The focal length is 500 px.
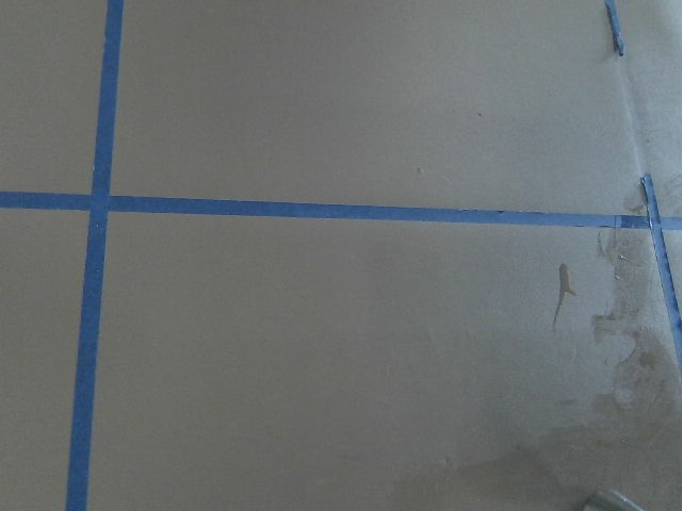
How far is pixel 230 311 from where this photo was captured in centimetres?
29.8

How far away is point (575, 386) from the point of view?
33.8cm

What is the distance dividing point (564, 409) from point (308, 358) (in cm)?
17.7

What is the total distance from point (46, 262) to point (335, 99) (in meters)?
0.210

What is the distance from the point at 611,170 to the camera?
0.390 meters

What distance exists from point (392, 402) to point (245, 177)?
0.559ft

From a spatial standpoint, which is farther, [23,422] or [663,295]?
[663,295]

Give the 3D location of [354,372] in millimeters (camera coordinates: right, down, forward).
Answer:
(8, 70, 306)

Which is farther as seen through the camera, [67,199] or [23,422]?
[67,199]

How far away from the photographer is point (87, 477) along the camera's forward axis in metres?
0.260

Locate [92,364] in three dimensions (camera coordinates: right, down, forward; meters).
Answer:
(-0.138, 0.059, 0.273)

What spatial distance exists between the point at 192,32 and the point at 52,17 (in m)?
0.086

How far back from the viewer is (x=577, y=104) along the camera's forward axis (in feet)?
1.308

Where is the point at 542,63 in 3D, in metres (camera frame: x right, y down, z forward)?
(0.163, -0.158, 0.401)

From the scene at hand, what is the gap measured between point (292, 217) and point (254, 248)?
3.2 centimetres

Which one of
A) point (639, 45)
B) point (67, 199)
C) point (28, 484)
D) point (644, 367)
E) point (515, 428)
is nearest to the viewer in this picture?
point (28, 484)

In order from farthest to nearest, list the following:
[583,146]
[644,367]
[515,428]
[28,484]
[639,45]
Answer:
[639,45] → [583,146] → [644,367] → [515,428] → [28,484]

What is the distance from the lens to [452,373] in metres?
0.320

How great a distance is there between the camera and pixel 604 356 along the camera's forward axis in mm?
349

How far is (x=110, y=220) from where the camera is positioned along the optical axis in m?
0.294

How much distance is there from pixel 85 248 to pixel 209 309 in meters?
0.079

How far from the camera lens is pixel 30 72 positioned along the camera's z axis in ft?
0.996

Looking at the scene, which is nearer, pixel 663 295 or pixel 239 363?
pixel 239 363
